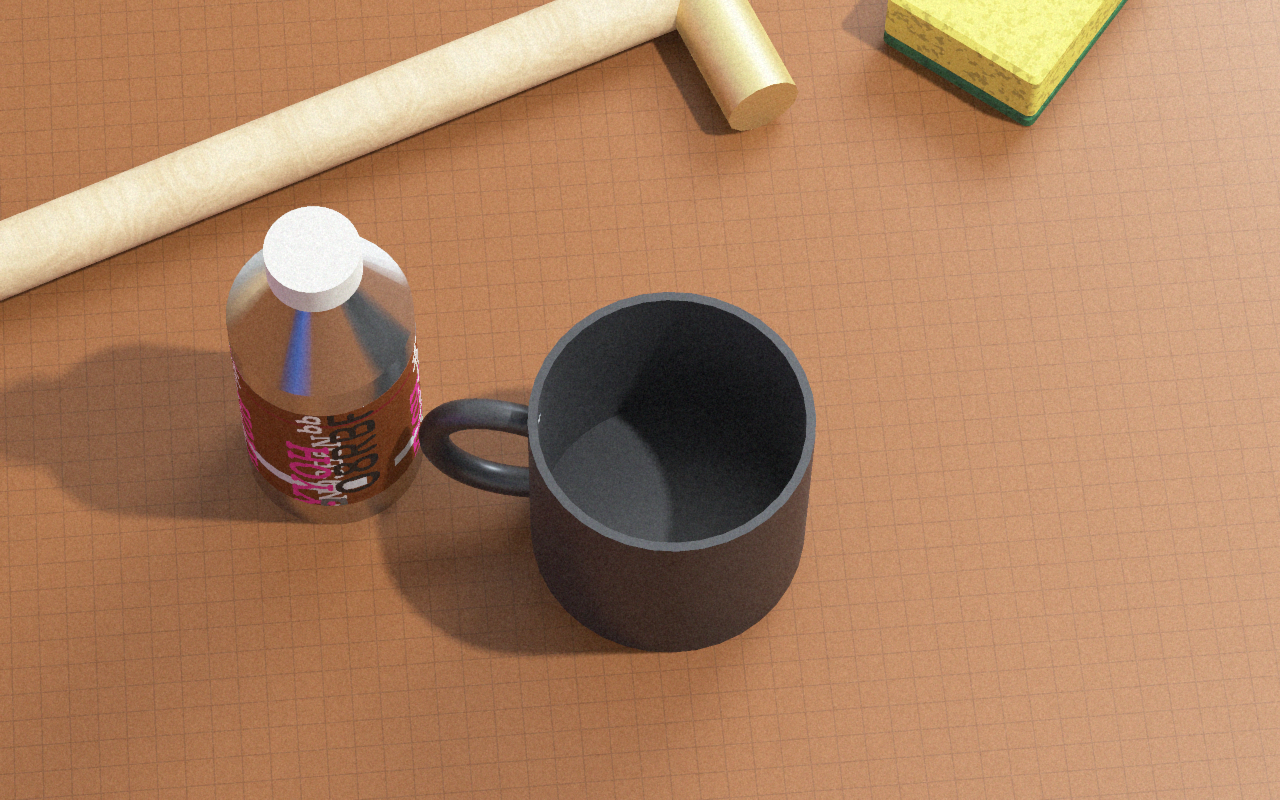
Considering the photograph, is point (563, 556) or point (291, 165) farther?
point (291, 165)

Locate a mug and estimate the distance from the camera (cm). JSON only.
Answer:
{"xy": [655, 465], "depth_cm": 143.1}

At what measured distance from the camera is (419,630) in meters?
1.408

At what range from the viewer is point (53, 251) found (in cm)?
144.5

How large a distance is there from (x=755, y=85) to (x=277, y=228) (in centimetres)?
22.2

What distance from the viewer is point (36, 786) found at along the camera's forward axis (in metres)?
1.383

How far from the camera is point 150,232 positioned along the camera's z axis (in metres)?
1.456

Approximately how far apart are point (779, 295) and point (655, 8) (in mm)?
111

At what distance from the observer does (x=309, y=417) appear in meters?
1.352

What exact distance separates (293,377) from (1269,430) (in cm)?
33.8

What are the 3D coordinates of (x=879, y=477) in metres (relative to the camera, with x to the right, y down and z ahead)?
(0.080, 0.026, 1.435)

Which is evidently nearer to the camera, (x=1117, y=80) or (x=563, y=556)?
(x=563, y=556)

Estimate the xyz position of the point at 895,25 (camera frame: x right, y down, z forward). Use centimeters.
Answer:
(8.9, -13.0, 149.4)

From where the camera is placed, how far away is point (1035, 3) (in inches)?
58.28

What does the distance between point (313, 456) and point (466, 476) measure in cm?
5.5

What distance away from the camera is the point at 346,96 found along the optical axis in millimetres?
1468

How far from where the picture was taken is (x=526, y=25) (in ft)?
4.860

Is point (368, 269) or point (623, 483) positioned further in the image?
point (623, 483)
